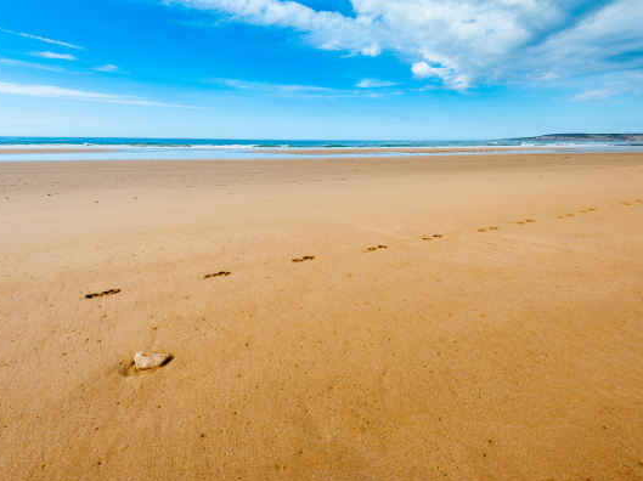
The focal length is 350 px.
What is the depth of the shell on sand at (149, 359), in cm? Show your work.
Edges: (134, 354), (170, 358)
Physical size ≈ 26.2 cm
Size in the image = √((170 - 134)² + (358 - 354)²) = 36 px
Distance = focal length · physical size / size in the image = 350 · 26.2 / 36 = 254.7 cm
